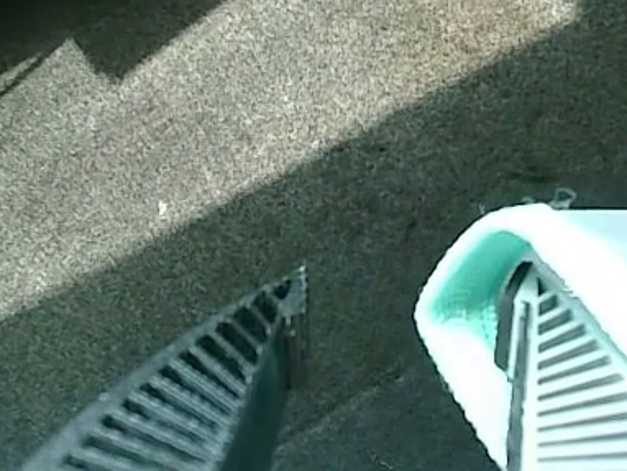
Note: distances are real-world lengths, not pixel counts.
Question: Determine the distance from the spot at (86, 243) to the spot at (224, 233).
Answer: about 5.5 cm

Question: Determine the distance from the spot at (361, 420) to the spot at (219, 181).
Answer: about 10.3 cm

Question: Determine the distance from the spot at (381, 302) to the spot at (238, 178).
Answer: about 7.1 cm

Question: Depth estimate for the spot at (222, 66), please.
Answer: about 28.4 cm

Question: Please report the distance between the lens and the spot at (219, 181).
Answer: about 28.6 cm

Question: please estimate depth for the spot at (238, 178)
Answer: about 28.4 cm

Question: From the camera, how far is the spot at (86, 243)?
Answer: about 29.6 cm

